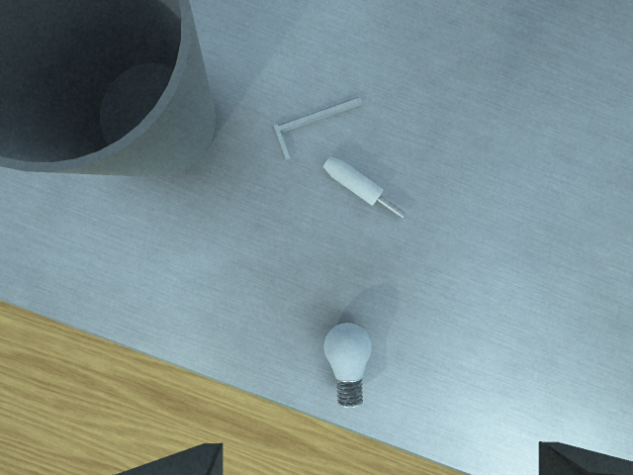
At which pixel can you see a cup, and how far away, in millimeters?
(102, 87), 243 millimeters

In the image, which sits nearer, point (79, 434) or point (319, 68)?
point (319, 68)

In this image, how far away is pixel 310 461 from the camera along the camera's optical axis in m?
0.999

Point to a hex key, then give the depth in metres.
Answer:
[308, 120], 0.249 metres

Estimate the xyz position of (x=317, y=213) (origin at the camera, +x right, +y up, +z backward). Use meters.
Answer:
(0.001, 0.013, -0.253)

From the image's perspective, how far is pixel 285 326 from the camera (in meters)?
0.252

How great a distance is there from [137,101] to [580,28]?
0.813 feet

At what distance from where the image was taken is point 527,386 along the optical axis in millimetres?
255

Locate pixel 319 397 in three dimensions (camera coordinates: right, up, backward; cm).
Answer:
(0.2, -8.8, -25.2)

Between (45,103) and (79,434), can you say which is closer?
(45,103)

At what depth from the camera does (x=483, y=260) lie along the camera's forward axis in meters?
0.255

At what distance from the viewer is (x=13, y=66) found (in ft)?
0.611

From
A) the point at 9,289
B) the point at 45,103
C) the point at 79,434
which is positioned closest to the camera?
the point at 45,103

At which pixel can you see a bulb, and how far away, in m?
(348,361), 0.229 m

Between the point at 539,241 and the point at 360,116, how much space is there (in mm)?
122

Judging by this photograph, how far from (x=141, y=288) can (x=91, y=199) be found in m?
0.056

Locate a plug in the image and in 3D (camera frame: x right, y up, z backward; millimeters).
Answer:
(359,184), at (23, 28, -243)

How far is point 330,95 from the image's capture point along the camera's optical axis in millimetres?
254

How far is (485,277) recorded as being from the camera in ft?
0.836

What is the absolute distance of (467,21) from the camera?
25.6cm

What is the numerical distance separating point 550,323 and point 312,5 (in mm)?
220
